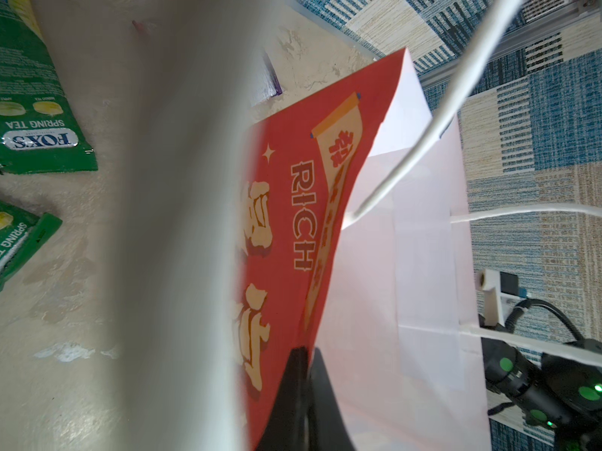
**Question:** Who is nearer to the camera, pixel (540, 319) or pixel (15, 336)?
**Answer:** Pixel (15, 336) is nearer.

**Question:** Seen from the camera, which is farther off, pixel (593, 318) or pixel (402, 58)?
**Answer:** Probably pixel (593, 318).

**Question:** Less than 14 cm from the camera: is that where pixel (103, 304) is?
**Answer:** no

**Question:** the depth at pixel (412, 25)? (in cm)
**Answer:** I'd say 55.2 cm.

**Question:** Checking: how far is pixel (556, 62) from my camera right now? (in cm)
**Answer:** About 54.6 cm from the camera.

